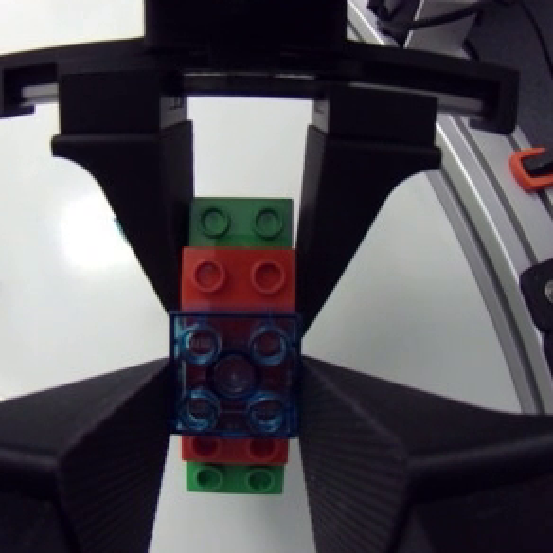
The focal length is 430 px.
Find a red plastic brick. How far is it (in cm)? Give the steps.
Position in the image: (235, 277)
Opposite edges: (182, 278), (294, 280)
Span in the image = √((294 − 182)² + (280 − 278)²) = 112 px
Actual span ≈ 3.0 cm
Distance = focal length × actual span ÷ span in the image = 430 × 3.0 ÷ 112 = 11.5 cm
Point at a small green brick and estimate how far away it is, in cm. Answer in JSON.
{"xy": [235, 480], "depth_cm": 10.9}
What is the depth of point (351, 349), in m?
0.23
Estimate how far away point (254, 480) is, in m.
0.11
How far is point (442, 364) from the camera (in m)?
0.23
